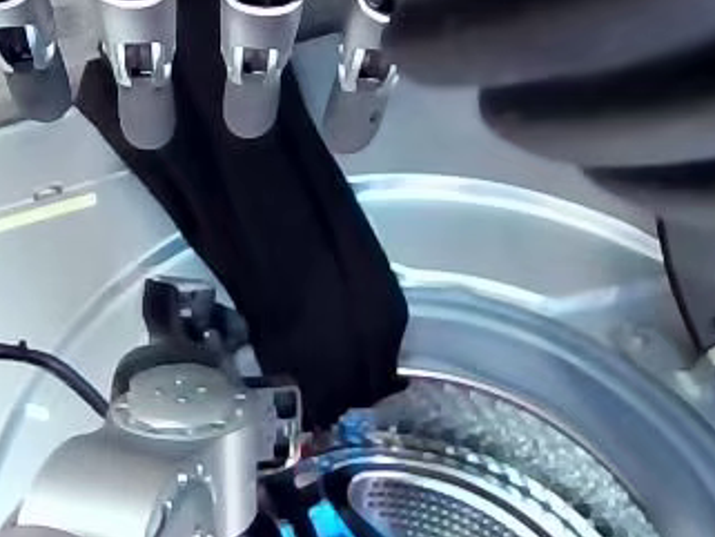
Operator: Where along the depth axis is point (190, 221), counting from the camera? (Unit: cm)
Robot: 41.0 cm.
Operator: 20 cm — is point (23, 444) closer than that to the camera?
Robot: No.
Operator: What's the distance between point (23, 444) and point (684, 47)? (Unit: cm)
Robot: 38.7 cm.
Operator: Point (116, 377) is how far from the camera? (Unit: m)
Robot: 0.321 m.
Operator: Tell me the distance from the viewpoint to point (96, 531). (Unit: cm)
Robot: 24.4 cm.
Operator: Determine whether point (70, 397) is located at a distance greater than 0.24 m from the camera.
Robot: Yes.
